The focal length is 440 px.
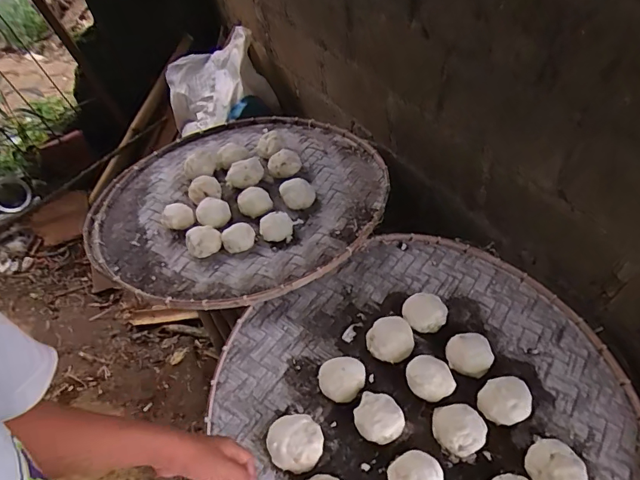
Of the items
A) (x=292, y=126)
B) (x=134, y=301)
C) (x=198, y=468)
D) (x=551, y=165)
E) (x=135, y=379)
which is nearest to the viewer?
(x=198, y=468)

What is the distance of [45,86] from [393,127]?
1.950 meters

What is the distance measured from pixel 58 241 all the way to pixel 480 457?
167.8cm

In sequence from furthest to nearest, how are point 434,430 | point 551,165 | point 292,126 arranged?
point 292,126, point 551,165, point 434,430

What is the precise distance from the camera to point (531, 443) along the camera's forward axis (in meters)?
0.696

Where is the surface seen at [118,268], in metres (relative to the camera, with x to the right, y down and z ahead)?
(-0.435, 0.063, 0.947)

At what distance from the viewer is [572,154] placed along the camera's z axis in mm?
749

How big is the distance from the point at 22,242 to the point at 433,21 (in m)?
1.670

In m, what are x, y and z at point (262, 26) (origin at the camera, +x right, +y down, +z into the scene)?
(-0.195, -0.722, 1.485)

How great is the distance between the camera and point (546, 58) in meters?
0.709

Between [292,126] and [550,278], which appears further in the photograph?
[292,126]

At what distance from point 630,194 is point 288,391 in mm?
658

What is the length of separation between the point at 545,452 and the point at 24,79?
2813 mm

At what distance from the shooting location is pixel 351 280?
905mm

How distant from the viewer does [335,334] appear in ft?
2.738

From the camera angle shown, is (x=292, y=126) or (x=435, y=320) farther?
(x=292, y=126)

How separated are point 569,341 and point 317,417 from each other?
1.619 feet

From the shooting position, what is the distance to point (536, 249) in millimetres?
942

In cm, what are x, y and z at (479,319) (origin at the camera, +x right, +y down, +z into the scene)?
(31.2, 15.5, 85.7)

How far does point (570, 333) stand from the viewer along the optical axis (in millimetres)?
834

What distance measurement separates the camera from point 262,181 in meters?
1.077

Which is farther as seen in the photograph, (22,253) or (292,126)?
(22,253)

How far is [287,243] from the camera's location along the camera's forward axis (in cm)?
95.9
